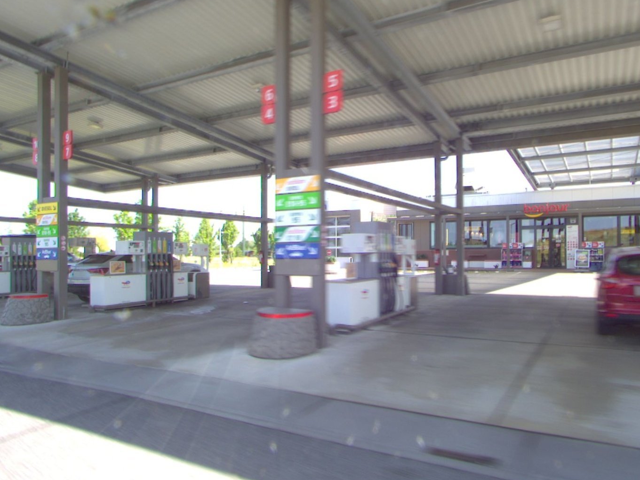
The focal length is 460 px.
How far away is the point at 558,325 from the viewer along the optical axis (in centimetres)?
862

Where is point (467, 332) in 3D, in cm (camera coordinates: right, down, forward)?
(271, 162, 829)

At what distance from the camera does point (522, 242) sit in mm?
26382

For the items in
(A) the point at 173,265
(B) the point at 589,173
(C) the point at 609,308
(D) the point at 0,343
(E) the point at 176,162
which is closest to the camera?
(C) the point at 609,308

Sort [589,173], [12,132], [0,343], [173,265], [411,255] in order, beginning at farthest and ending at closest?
[589,173] > [12,132] > [173,265] > [411,255] > [0,343]

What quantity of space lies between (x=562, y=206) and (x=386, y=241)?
1999cm

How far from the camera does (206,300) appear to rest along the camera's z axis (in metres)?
14.4

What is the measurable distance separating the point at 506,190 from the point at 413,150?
42.8 ft

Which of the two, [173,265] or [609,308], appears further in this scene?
[173,265]

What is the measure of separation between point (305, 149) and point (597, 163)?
586 inches

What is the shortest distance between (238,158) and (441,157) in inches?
343

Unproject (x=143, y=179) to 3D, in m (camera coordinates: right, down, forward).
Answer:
(-8.08, -2.66, 22.00)

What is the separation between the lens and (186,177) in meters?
22.5

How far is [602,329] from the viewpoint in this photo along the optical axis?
24.1 feet

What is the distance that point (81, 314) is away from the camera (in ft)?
38.4

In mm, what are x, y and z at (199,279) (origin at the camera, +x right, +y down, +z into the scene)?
(-3677, 1184, 14566)

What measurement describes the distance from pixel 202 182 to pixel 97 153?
14.4ft

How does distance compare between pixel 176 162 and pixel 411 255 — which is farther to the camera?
pixel 176 162

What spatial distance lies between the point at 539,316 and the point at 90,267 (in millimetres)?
11988

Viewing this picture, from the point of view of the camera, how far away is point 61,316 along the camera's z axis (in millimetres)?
10906

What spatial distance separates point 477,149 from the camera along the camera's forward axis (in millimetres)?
14979

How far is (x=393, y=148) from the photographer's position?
1665 centimetres

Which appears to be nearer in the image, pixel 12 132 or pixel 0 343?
pixel 0 343
